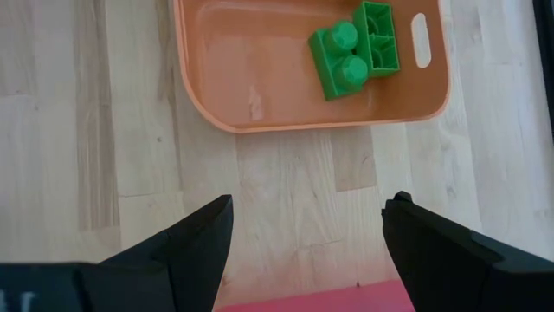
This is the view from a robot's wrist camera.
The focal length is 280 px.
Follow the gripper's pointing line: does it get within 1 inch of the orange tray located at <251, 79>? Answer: no
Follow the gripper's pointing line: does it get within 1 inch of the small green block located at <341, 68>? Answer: no
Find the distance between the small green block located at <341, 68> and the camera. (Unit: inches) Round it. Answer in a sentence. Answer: The estimated depth of the small green block located at <341, 68> from the camera is 9 inches.
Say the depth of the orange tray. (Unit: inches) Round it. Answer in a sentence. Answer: From the viewpoint of this photo, the orange tray is 10 inches away.
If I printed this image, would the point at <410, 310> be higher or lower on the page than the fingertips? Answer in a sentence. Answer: In the image, the point at <410, 310> appears lower than the fingertips.
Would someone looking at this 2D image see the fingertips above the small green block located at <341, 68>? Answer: No.
